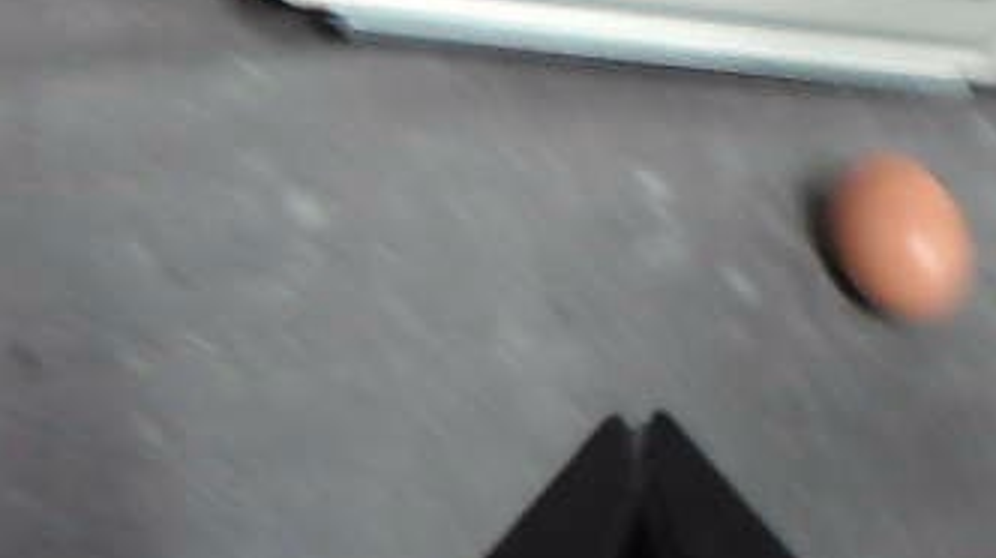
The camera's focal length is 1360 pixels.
[request] The egg: how far in front of the fingers, along the direction the hand points, in m? Tell me briefly.
[reply] Still 0.319 m.
[request] Relative to the gripper, how far over to the left or right is the egg, in m? Tell me briefly.
[reply] 0.088 m to the right or so.
